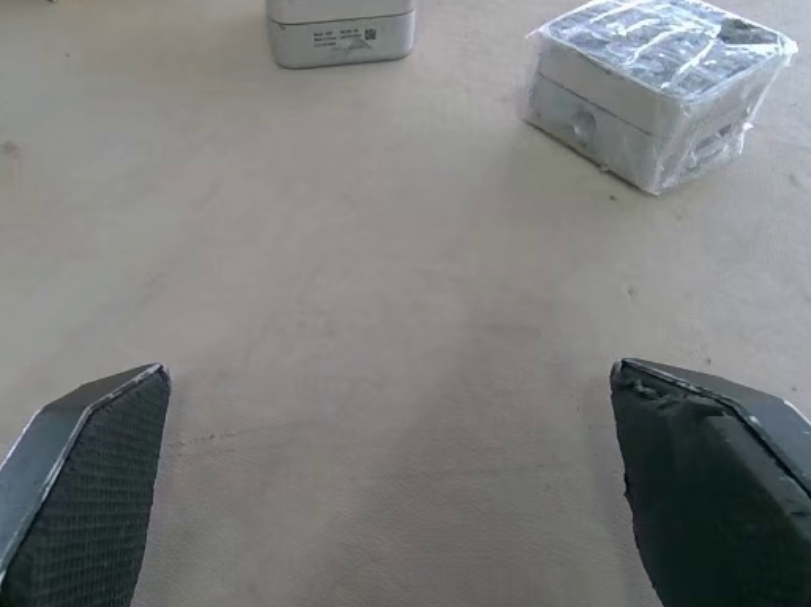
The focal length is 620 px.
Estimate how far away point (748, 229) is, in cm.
14.1
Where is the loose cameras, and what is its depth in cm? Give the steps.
Location: (341, 8)
Opposite edges: (267, 15), (415, 15)
Span in pixels = 415 - 267 = 148 px
Real span ≈ 4.1 cm
Distance = focal length × real span / span in pixels = 620 × 4.1 / 148 = 17.2 cm
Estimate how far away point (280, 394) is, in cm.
11.4
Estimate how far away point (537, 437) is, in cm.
10.8
